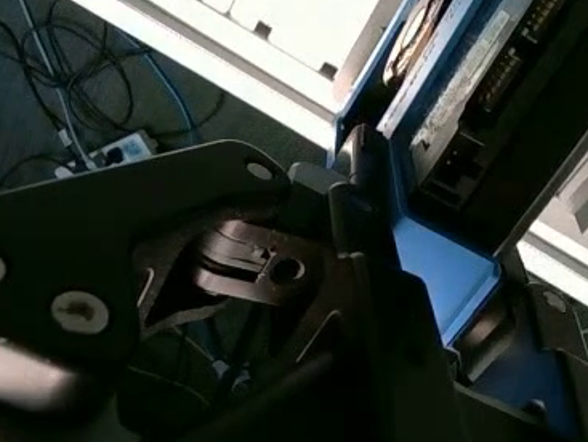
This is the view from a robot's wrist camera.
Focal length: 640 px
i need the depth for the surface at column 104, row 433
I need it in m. 0.072
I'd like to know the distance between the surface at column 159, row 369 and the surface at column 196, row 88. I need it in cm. 73.5
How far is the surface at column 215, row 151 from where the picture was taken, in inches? 4.4
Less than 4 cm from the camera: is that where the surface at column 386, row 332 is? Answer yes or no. No.
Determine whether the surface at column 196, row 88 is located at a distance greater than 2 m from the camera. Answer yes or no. No.
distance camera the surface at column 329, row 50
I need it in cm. 33.0
